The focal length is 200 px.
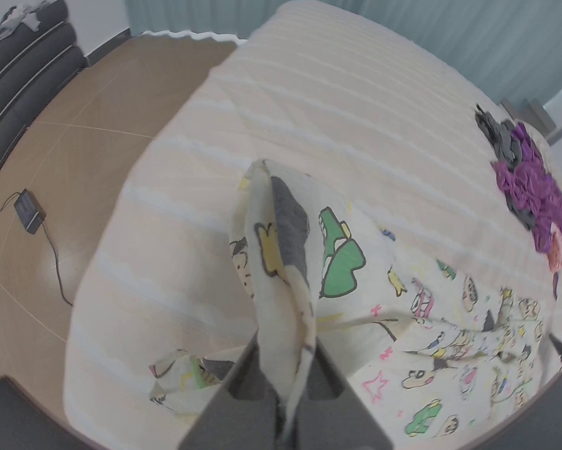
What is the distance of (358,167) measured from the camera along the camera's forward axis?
244 millimetres

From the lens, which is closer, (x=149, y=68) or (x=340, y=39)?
(x=340, y=39)

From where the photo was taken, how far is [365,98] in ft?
1.03

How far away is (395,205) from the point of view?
9.19 inches

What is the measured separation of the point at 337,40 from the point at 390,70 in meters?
0.17

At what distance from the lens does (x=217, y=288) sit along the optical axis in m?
0.17

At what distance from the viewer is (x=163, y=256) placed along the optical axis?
16.7cm

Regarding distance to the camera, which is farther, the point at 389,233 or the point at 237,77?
the point at 237,77

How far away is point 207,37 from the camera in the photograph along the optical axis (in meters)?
1.11

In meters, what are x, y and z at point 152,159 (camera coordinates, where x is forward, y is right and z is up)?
(0.200, -0.146, 0.073)

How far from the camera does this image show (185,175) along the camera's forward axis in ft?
0.66

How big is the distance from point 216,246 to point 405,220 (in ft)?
0.72

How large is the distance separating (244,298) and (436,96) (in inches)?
26.44

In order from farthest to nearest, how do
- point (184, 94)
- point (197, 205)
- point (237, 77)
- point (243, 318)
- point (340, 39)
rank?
point (184, 94)
point (340, 39)
point (237, 77)
point (197, 205)
point (243, 318)

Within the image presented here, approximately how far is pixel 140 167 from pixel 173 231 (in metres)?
0.09

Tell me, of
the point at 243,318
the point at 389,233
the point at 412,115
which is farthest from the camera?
the point at 412,115

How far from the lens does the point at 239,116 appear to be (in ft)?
0.79

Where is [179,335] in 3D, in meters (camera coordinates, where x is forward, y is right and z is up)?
(0.145, -0.083, -0.091)

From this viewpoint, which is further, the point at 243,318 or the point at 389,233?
the point at 389,233

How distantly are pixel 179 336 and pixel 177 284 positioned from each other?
44 millimetres

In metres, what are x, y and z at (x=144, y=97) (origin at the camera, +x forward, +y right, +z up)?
(0.785, -0.685, 0.628)

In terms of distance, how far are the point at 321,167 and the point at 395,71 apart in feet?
1.52

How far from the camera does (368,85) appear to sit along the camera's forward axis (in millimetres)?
335
